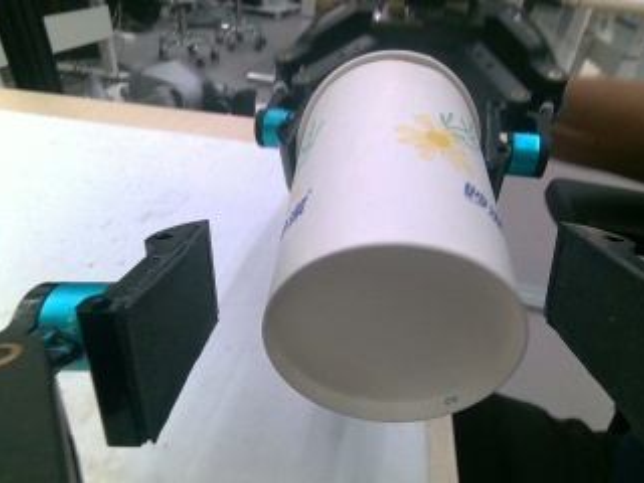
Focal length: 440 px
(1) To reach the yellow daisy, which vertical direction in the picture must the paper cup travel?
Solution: up
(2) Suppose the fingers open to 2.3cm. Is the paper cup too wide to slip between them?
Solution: Yes.
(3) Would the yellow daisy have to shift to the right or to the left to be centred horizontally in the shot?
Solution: left
